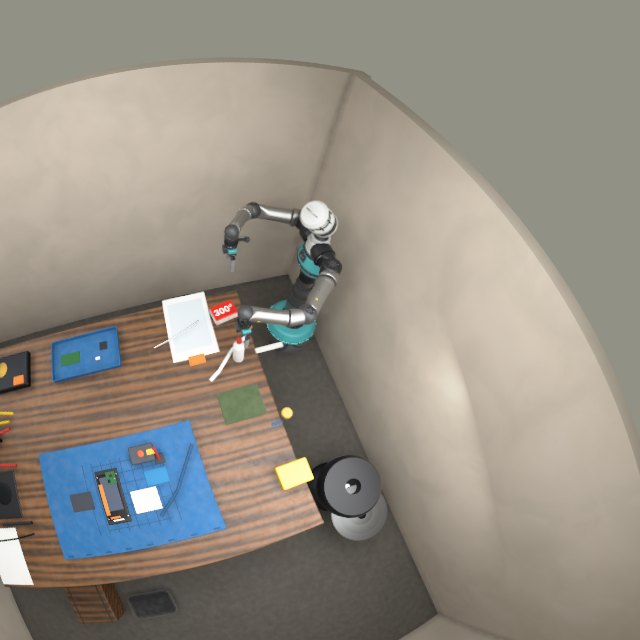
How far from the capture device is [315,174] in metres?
1.973

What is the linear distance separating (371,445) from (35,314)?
2.888 metres

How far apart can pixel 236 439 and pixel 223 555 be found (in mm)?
592

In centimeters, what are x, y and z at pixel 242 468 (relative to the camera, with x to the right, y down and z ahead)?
(-37.3, 71.4, 136.0)

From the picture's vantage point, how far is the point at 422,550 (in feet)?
5.768

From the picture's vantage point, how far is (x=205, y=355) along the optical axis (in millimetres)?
1593

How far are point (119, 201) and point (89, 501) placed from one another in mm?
1629

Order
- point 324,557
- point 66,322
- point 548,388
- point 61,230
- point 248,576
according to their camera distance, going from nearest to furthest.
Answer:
point 548,388 < point 61,230 < point 248,576 < point 324,557 < point 66,322

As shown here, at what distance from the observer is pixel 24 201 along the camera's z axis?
1099 millimetres

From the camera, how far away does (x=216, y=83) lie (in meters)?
1.157

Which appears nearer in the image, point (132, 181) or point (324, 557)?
point (132, 181)

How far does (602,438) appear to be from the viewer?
666 millimetres

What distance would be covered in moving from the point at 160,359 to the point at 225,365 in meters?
0.360

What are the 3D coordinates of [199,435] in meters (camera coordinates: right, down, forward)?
(-0.589, 0.564, 1.382)

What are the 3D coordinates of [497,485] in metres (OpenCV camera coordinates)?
(0.801, 0.747, 1.118)

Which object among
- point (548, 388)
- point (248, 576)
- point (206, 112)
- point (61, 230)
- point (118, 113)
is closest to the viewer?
point (548, 388)

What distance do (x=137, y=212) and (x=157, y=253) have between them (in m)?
0.420

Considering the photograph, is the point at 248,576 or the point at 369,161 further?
the point at 248,576

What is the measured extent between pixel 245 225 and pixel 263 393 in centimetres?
123.3

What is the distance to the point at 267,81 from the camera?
4.105 ft

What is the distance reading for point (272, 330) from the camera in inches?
86.60

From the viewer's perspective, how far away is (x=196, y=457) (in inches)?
51.63
